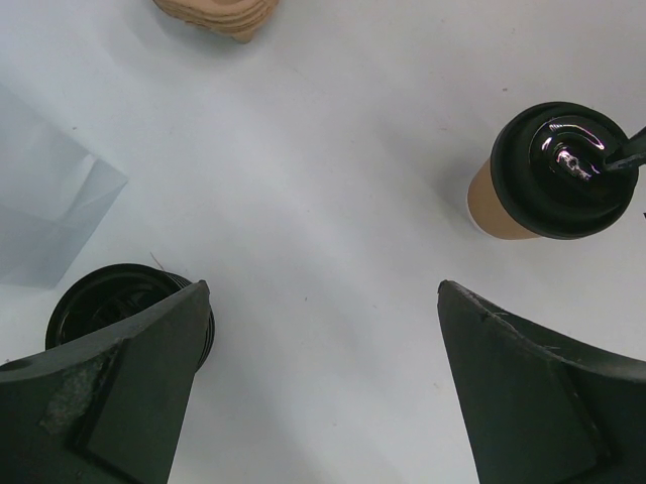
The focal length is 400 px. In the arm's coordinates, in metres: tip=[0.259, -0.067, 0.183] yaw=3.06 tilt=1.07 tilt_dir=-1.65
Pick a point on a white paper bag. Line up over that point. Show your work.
White paper bag: pixel (59, 191)
Spot straight below the gripper: (326, 306)
Offset right in the picture ≈ -0.180 m
Offset up in the picture ≈ 0.076 m
Picture right, in the arm's axes = (cos(yaw), sin(yaw)) = (cos(3.06), sin(3.06)) = (-0.997, 0.082)
Picture up, in the arm's axes = (-sin(yaw), cos(yaw)) = (-0.082, -0.997)
Move = offset right × picture right + offset up × picture up = -0.180 × (-0.997, 0.082) + 0.076 × (-0.082, -0.997) = (0.173, -0.091) m
Goal = tip + move = (0.259, -0.067) + (0.173, -0.091) = (0.432, -0.158) m
Length of the move = √(0.173² + (-0.091)²) = 0.195 m
Lined up before moving (within 0.02 m)? 0.195 ≥ 0.02, so no
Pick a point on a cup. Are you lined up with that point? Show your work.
Cup: pixel (543, 184)
Spot straight below the gripper: (326, 306)
Offset right in the picture ≈ 0.131 m
Offset up in the picture ≈ 0.069 m
Picture right, in the arm's axes = (cos(yaw), sin(yaw)) = (cos(3.06), sin(3.06)) = (-0.997, 0.082)
Picture up, in the arm's axes = (-sin(yaw), cos(yaw)) = (-0.082, -0.997)
Move = offset right × picture right + offset up × picture up = 0.131 × (-0.997, 0.082) + 0.069 × (-0.082, -0.997) = (-0.136, -0.058) m
Goal = tip + move = (0.259, -0.067) + (-0.136, -0.058) = (0.123, -0.125) m
Length of the move = √((-0.136)² + (-0.058)²) = 0.148 m
Lined up (within 0.02 m)? 0.148 ≥ 0.02, so no
